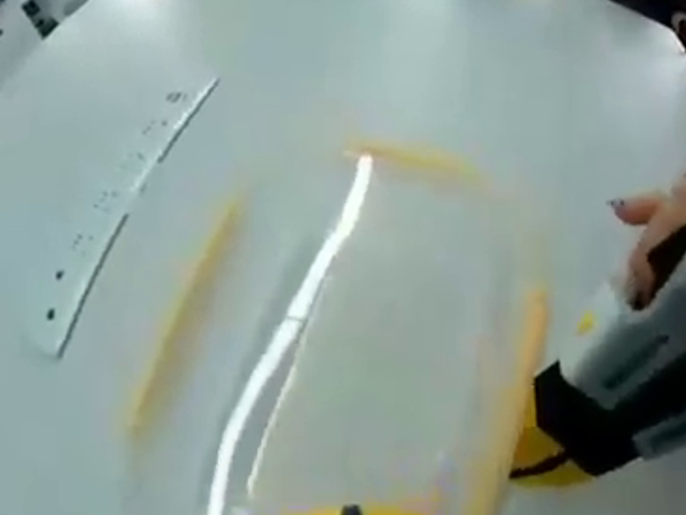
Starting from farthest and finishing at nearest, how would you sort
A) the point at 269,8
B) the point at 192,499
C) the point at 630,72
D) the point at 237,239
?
the point at 269,8
the point at 630,72
the point at 237,239
the point at 192,499

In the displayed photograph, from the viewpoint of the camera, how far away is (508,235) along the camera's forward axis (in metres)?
0.246

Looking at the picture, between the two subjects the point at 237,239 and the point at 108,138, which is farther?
the point at 108,138

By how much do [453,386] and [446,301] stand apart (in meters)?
0.050

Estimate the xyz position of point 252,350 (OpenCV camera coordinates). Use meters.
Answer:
(-0.054, 0.054, 0.225)

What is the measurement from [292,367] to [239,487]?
76 millimetres

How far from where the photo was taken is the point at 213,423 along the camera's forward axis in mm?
206

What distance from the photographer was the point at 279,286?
243 mm

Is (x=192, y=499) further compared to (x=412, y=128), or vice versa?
(x=412, y=128)

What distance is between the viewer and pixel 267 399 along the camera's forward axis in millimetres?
211

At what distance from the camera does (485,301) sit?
0.741ft

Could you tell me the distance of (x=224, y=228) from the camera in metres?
0.269

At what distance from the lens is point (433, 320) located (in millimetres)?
224

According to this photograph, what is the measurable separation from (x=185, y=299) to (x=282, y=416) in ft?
0.335

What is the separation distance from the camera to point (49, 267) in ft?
0.908

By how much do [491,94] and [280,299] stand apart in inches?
9.91

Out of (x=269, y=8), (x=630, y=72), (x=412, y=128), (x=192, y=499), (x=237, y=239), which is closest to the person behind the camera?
(x=192, y=499)

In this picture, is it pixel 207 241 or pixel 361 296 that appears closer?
pixel 361 296

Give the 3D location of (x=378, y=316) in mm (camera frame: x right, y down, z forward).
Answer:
(21, 34, 228)

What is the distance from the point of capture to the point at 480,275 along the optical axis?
0.769 ft

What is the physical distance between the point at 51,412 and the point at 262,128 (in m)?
0.276

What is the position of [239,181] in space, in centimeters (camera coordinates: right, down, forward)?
(-7.7, -5.9, 28.8)

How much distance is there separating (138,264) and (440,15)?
1.331 feet
